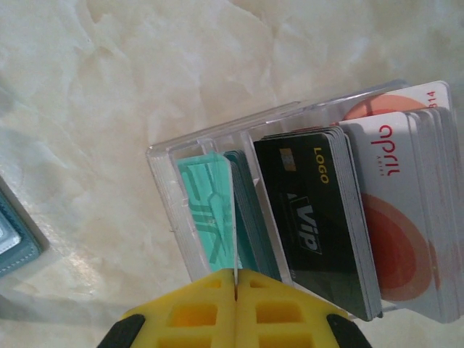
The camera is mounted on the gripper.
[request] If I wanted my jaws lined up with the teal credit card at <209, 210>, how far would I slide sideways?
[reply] 1.1 centimetres to the left
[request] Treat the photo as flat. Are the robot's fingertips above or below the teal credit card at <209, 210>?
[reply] below
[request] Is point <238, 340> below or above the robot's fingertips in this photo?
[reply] below
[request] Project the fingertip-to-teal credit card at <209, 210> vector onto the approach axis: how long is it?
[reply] around 4.8 centimetres
